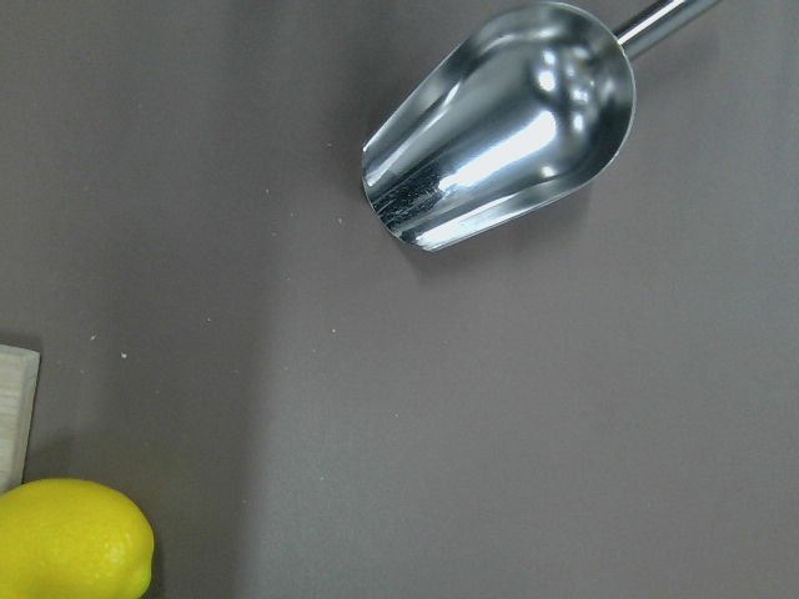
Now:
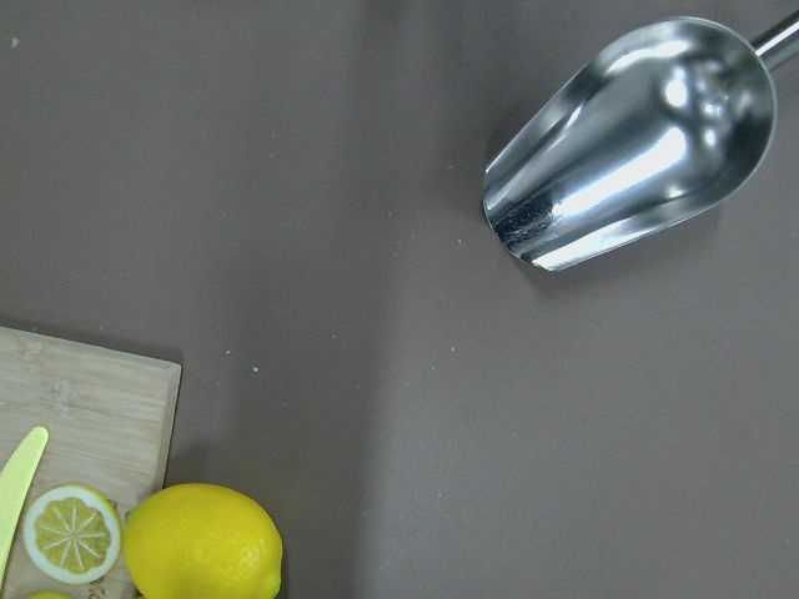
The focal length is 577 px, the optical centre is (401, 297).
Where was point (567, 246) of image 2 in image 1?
[446, 225]
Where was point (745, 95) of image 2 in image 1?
[609, 82]
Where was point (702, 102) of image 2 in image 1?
[570, 87]
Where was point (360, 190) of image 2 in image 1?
[235, 165]
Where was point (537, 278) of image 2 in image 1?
[417, 259]
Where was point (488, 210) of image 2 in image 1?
[369, 187]
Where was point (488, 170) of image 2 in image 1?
[368, 146]
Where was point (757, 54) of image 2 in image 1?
[619, 42]
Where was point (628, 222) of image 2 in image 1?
[504, 202]
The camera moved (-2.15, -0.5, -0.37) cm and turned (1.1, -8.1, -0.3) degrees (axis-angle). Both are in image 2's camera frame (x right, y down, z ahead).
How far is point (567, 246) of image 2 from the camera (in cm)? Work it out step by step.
In image 1: (446, 225)
Lens distortion: small
With the camera's turn undone = (446, 225) rotated by (-1.1, 8.1, 0.3) degrees = (530, 235)
Shift in x = 530 - 567 = -37 px
Pixels from centre = 530 - 401 = 129 px
Depth = (focal length × move right - pixels from centre × move ahead) / shift = (577 × (-2.15) - 129 × (-0.37)) / (-37) = (-1240.55 - (-47.73)) / (-37) = -1192.82 / (-37) = 32.2 cm
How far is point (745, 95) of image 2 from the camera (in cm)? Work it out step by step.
In image 1: (609, 82)
Lens distortion: small
With the camera's turn undone = (609, 82) rotated by (-1.1, 8.1, 0.3) degrees = (706, 83)
Shift in x = 706 - 745 = -39 px
Pixels from centre = 706 - 401 = 305 px
Depth = (focal length × move right - pixels from centre × move ahead) / shift = (577 × (-2.15) - 305 × (-0.37)) / (-39) = (-1240.55 - (-112.85)) / (-39) = -1127.7 / (-39) = 28.9 cm
